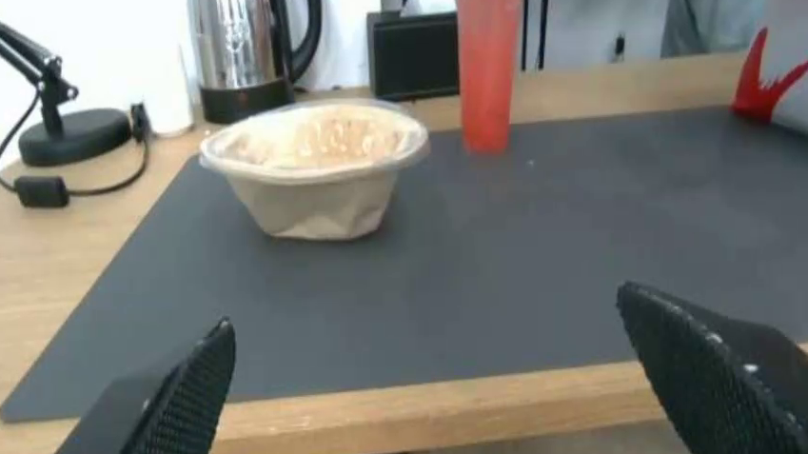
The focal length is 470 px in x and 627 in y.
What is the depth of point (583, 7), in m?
2.916
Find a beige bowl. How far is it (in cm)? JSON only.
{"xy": [329, 150], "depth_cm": 48.4}
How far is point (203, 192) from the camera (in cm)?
54.2
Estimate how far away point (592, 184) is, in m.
0.486
